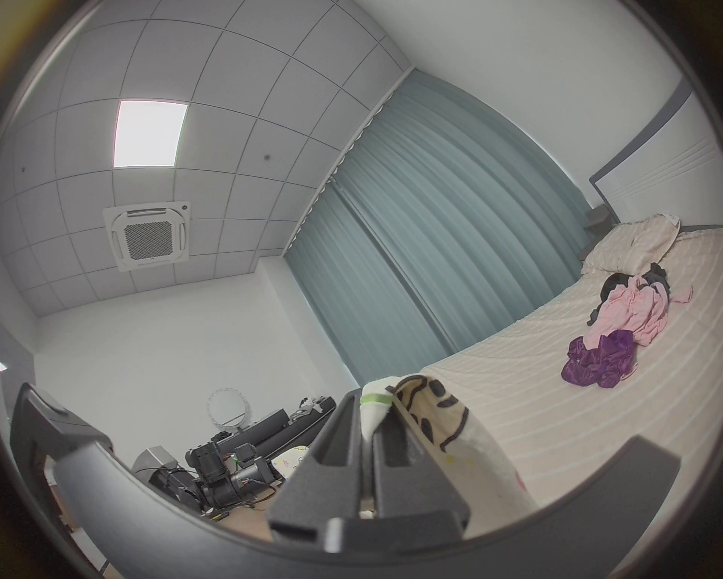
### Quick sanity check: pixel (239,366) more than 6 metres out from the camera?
no

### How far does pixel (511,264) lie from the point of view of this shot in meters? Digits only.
1.34

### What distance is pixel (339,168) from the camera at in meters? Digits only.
2.26

